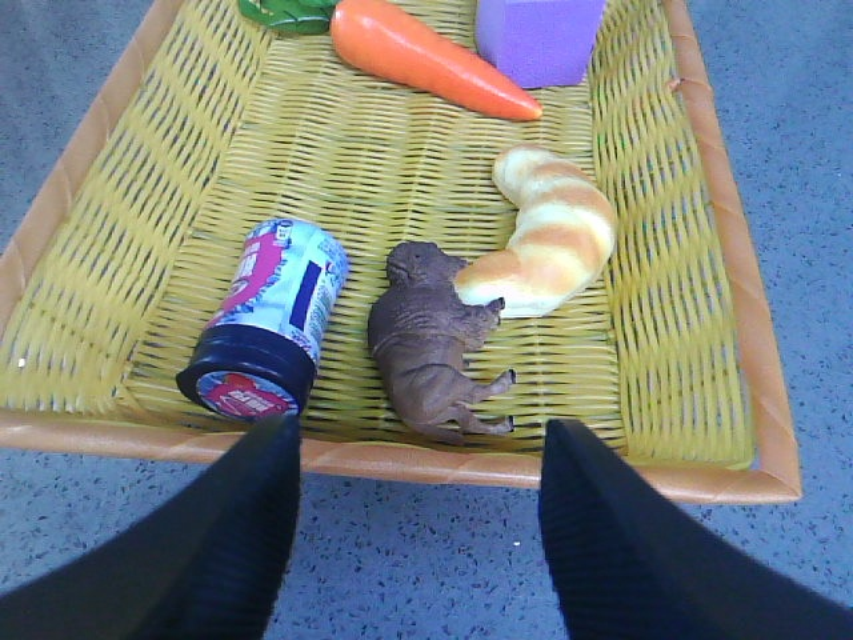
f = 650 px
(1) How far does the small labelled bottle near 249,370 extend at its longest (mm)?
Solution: about 88 millimetres
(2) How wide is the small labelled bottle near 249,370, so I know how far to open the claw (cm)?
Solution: about 4.1 centimetres
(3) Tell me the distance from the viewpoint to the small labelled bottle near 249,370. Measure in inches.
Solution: about 9.5 inches
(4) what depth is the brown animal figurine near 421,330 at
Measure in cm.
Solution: about 28.1 centimetres
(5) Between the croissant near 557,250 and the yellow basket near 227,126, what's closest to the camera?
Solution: the croissant
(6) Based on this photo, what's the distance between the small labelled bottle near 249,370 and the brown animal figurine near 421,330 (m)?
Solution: about 0.076 metres
